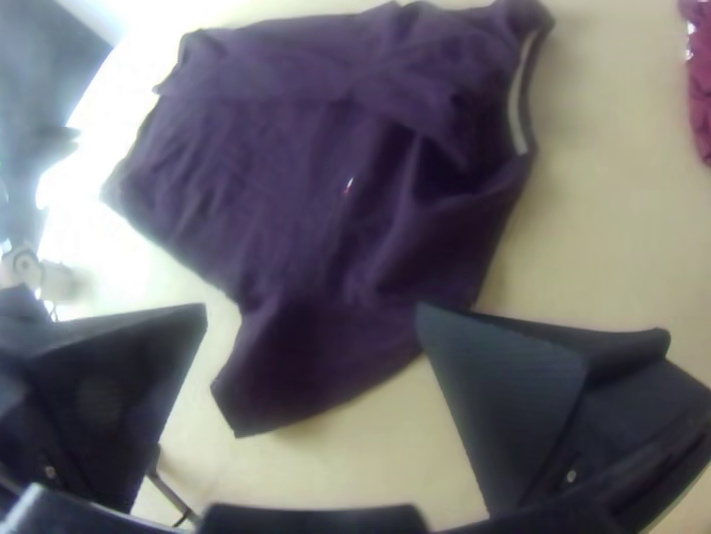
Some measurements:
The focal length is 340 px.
**i need the depth for the spot at pixel <334, 470>**
22 centimetres

**i need the depth for the spot at pixel <370, 435>**
22 centimetres

**i need the depth for the sleeve at <303, 367>**
24 centimetres

**i need the depth for the spot at pixel <574, 216>**
21 centimetres

**i need the depth for the spot at pixel <549, 26>**
23 centimetres

**i need the depth for the spot at pixel <586, 270>**
20 centimetres

**How long would a straight line from the spot at pixel <549, 26> to the sleeve at <303, 367> be?**
38 centimetres

**Along the viewing direction, how far away is the spot at pixel <510, 314>?**
21 centimetres

